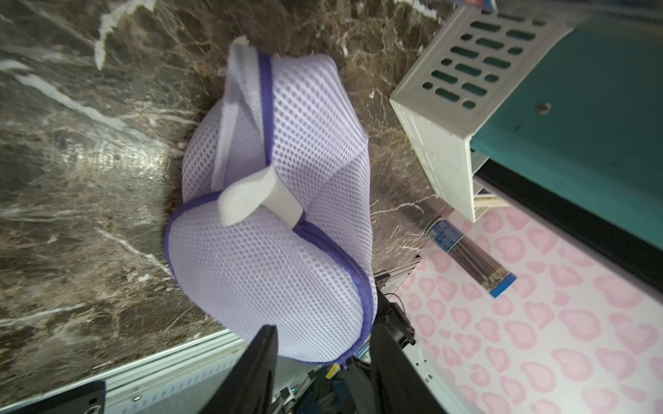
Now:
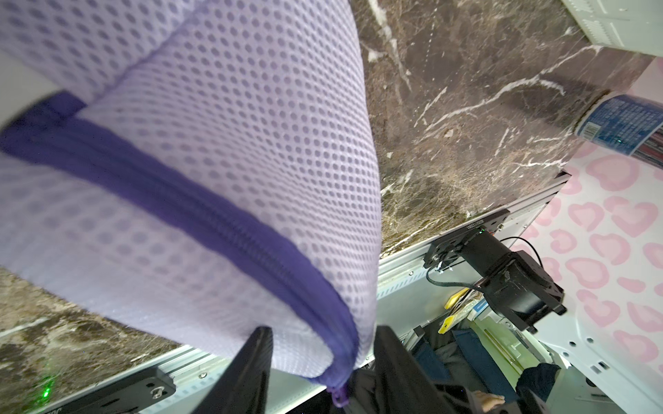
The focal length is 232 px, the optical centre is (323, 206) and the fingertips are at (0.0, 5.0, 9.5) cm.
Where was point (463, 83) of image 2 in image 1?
[386, 199]
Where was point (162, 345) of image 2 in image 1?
[131, 353]
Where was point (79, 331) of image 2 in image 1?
[91, 323]
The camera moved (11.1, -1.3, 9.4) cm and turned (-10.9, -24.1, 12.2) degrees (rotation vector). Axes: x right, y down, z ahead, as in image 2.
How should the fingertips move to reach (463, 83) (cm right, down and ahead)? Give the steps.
Match in image 1: (386, 199)
Lens distortion: small
With the camera's turn undone = (386, 199) rotated by (10.9, 24.1, -12.2) degrees = (507, 116)
Shift in x = 507 - 463 = 44 px
Pixels from centre = 507 - 323 = 184 px
Depth = (focal length × move right - pixels from centre × move ahead) / shift = (232 × 11.1 - 184 × 9.4) / 44 = (2575.2 - 1729.6) / 44 = 845.6 / 44 = 19.2 cm
Right of the camera ≈ 11.6 cm
Down from the camera ≈ -9.6 cm
Offset = (right, down, depth) - fingertips = (11.6, -9.6, 19.2) - (0.0, 5.0, 9.5) = (11.6, -14.6, 9.7) cm
Is that point where the fingertips would close? no
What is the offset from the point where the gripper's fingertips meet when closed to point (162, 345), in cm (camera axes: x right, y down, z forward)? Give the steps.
Match in image 1: (131, 353)
Lens distortion: small
With the camera's turn undone = (131, 353) rotated by (10.9, 24.1, -12.2) degrees = (288, 296)
Shift in x = 288 - 162 = 126 px
Pixels from centre = 288 - 323 = -35 px
Depth = (focal length × move right - pixels from centre × move ahead) / shift = (232 × 11.1 - (-35) × 9.4) / 126 = (2575.2 - (-329)) / 126 = 2904.2 / 126 = 23.0 cm
Right of the camera ≈ -16.0 cm
Down from the camera ≈ 12.8 cm
Offset = (right, down, depth) - fingertips = (-16.0, 12.8, 23.0) - (0.0, 5.0, 9.5) = (-16.0, 7.8, 13.5) cm
Is that point where the fingertips would close? no
